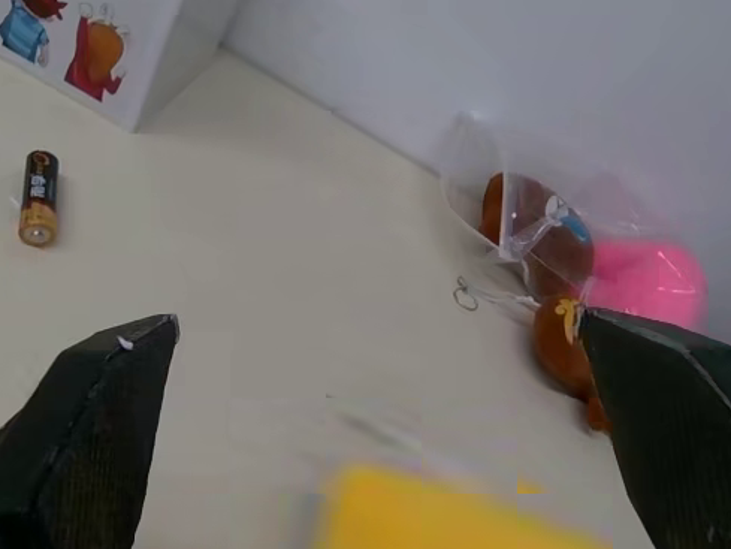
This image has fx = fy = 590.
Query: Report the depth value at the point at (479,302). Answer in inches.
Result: 17.3 inches
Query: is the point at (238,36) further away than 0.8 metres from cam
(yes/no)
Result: no
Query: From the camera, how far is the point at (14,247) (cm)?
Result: 24.4 centimetres
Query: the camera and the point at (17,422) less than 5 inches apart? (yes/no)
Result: yes
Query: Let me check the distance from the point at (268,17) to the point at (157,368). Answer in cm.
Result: 46.5 centimetres
